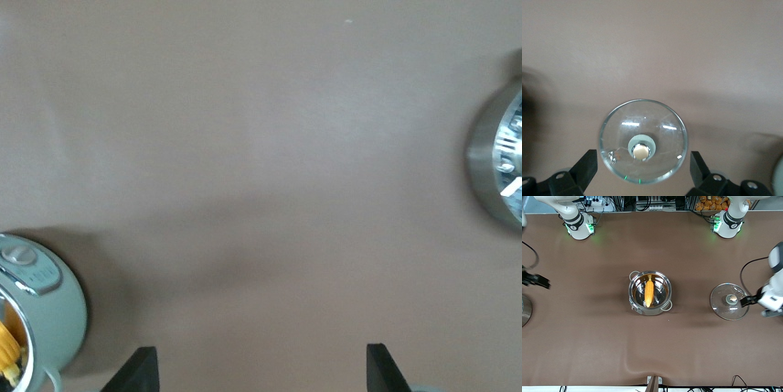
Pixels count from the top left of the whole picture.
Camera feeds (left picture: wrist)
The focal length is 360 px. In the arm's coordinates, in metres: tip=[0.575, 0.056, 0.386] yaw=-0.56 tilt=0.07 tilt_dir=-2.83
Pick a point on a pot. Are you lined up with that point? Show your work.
Pot: pixel (47, 312)
Where the gripper would land: (288, 218)
Error right in the image: about -0.320 m
Error up in the image: about -0.110 m
Image right, in the arm's axes = (cos(yaw), sin(yaw)) = (cos(-0.56), sin(-0.56)) = (0.847, -0.531)
Image up, in the arm's axes = (-sin(yaw), cos(yaw)) = (0.531, 0.847)
Move = error right * image right + error up * image up = -0.320 * (0.847, -0.531) + (-0.110) * (0.531, 0.847) = (-0.329, 0.077) m
New position = tip + move = (0.575, 0.056) + (-0.329, 0.077) = (0.246, 0.133) m
Distance to move = sqrt((-0.329)^2 + 0.077^2) = 0.338 m
Lined up (within 0.02 m)? 0.338 >= 0.02, so no
